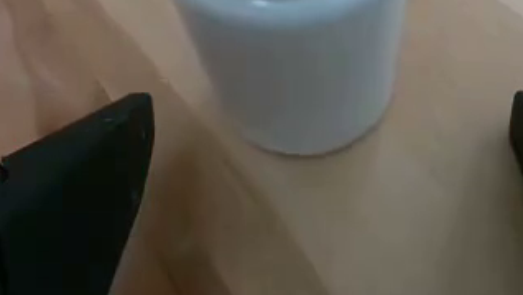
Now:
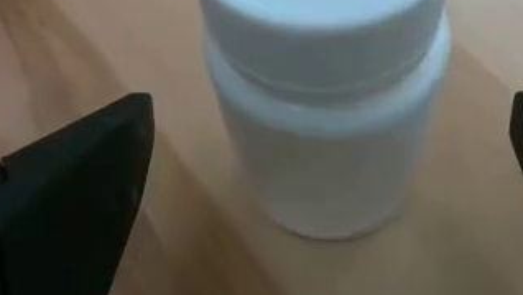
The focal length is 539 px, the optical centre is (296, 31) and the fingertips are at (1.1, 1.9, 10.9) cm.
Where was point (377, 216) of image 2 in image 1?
[356, 128]
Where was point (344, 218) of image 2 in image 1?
[322, 132]
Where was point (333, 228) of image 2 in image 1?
[314, 145]
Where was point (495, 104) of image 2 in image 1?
[488, 18]
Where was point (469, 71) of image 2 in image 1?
out of view
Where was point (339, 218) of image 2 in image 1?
[317, 132]
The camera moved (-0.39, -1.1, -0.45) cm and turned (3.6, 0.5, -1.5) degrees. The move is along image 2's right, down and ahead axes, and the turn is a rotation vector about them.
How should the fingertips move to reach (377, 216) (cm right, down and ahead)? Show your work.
Same point in image 1: (356, 128)
Lens distortion: small
Corrected for the turn = (356, 128) rotated by (-3.6, -0.5, 1.5) degrees = (349, 165)
Shift in y = 165 − 216 = -51 px
Pixels from centre = 165 − 31 = 134 px
Depth = (focal length × move down − pixels from centre × move ahead) ÷ shift = (539 × (-1.1) − 134 × (-0.45)) ÷ (-51) = (-592.9 − (-60.3)) ÷ (-51) = -532.6 ÷ (-51) = 10.4 cm
Right of the camera = (x − centre x) × depth ÷ focal length = (377 − 296) × 10.4 ÷ 539 = 1.6 cm
Down from the camera = (y − centre y) × depth ÷ focal length = (216 − 31) × 10.4 ÷ 539 = 3.6 cm
Offset = (right, down, depth) − fingertips = (1.6, 3.6, 10.4) − (1.1, 1.9, 10.9) = (0.5, 1.7, -0.5) cm
Between the fingers? maybe
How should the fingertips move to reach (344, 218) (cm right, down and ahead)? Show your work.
Same point in image 1: (322, 132)
Lens distortion: small
Corrected for the turn = (322, 132) rotated by (-3.6, -0.5, 1.5) degrees = (314, 168)
Shift in y = 168 − 218 = -50 px
Pixels from centre = 168 − 31 = 137 px
Depth = (focal length × move down − pixels from centre × move ahead) ÷ shift = (539 × (-1.1) − 137 × (-0.45)) ÷ (-50) = (-592.9 − (-61.65)) ÷ (-50) = -531.25 ÷ (-50) = 10.6 cm
Right of the camera = (x − centre x) × depth ÷ focal length = (344 − 296) × 10.6 ÷ 539 = 0.9 cm
Down from the camera = (y − centre y) × depth ÷ focal length = (218 − 31) × 10.6 ÷ 539 = 3.7 cm
Offset = (right, down, depth) − fingertips = (0.9, 3.7, 10.6) − (1.1, 1.9, 10.9) = (-0.2, 1.8, -0.3) cm
Between the fingers? maybe
